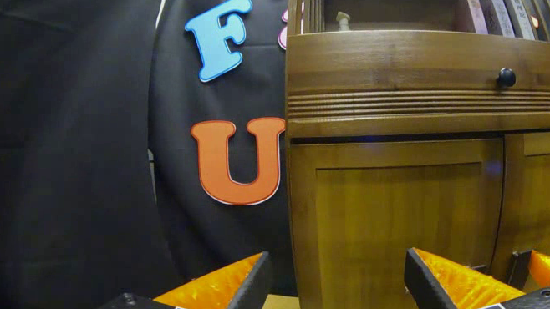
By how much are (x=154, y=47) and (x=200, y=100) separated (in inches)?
11.87

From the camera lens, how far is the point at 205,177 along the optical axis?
818mm

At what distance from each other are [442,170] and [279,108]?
577 mm

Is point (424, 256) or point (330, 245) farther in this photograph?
point (330, 245)

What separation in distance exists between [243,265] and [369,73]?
0.251 metres

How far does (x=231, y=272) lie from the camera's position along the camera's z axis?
124 millimetres

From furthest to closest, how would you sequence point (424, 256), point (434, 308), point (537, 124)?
point (537, 124), point (424, 256), point (434, 308)

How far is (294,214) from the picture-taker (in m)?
0.312

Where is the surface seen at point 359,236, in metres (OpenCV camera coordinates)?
(0.095, 0.114, 0.295)

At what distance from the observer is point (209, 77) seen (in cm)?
81.4

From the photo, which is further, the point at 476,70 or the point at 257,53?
the point at 257,53

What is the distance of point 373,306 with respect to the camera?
0.300 meters

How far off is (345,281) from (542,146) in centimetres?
32.9

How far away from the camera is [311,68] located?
289 millimetres

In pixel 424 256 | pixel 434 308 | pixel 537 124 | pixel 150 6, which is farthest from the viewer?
pixel 150 6

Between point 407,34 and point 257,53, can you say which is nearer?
point 407,34

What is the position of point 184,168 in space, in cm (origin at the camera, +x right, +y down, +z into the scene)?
(-29.2, 5.2, 82.0)

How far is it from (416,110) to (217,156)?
2.124 ft

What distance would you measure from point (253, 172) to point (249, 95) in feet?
0.854

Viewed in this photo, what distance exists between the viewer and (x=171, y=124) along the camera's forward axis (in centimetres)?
81.1

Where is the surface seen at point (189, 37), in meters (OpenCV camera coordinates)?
(-0.326, -0.445, 0.828)

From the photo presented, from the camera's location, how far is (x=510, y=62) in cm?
21.6

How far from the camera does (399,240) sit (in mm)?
282
